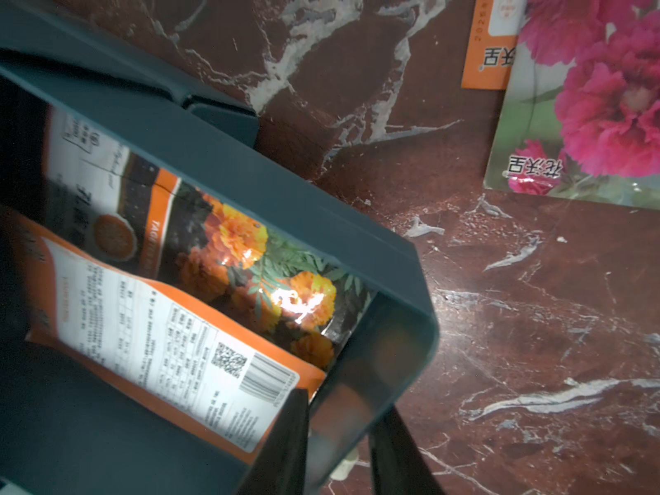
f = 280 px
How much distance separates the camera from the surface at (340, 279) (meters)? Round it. The surface at (340, 279) sits about 0.13 m away.
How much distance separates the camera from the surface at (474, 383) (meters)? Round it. The surface at (474, 383) sits about 0.22 m away.
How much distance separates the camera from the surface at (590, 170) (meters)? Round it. The surface at (590, 170) sits about 0.15 m away.
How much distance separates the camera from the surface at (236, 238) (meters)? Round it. The surface at (236, 238) sits about 0.13 m away.
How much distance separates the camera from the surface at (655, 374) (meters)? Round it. The surface at (655, 374) sits about 0.18 m away.
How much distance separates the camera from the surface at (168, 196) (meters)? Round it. The surface at (168, 196) sits about 0.13 m away.
